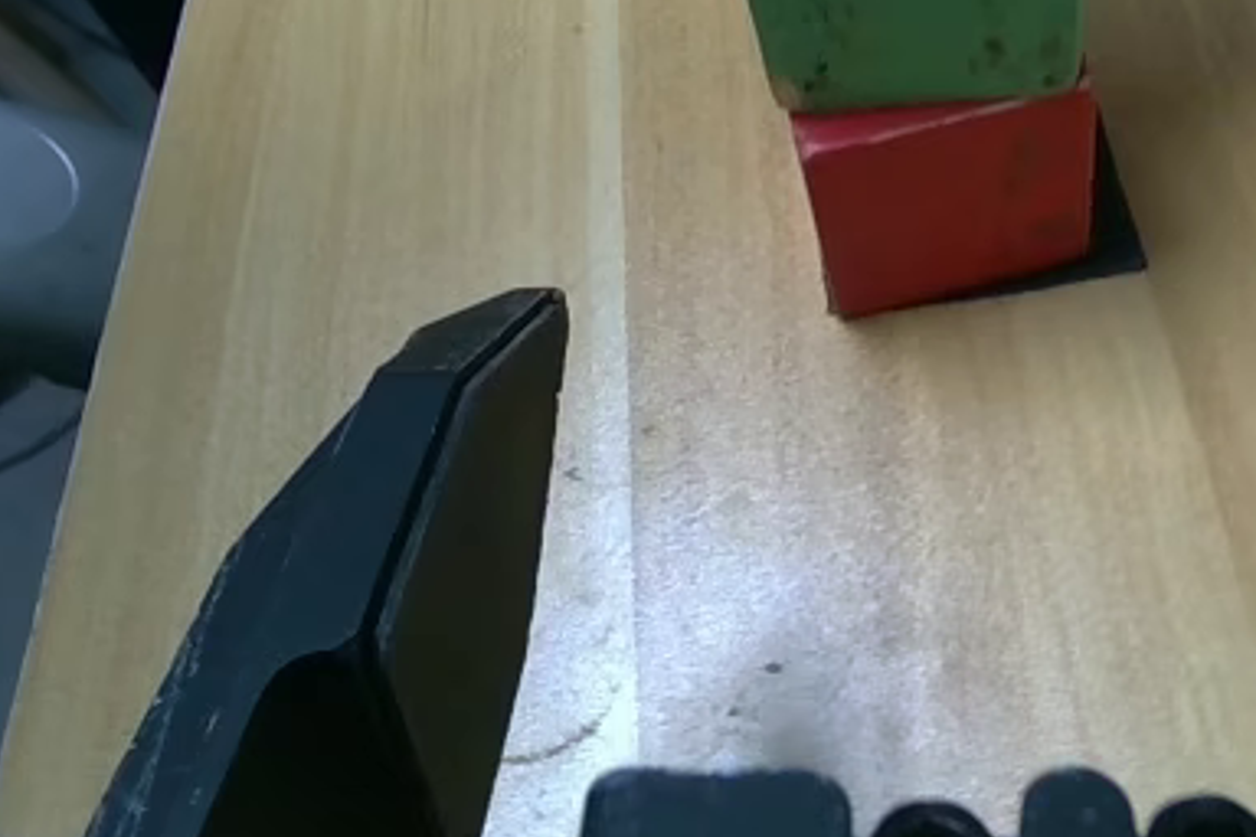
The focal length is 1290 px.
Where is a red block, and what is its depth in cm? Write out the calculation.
Pixel: (940, 201)
Endpoints: (817, 216), (1089, 182)
Span in the image = sqrt((1089 - 817)**2 + (216 - 182)**2) = 274 px
True span ~ 3.9 cm
Depth = focal length * true span / span in the image = 1290 * 3.9 / 274 = 18.4 cm
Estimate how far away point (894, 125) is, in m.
0.17
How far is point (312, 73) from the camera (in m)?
0.24
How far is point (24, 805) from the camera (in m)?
0.17
